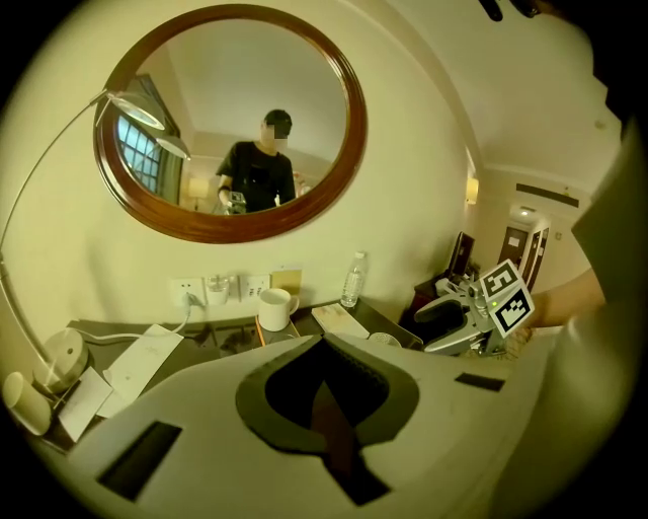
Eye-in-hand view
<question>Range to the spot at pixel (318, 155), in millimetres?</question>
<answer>~402 mm</answer>
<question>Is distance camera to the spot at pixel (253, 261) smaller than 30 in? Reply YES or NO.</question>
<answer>YES</answer>
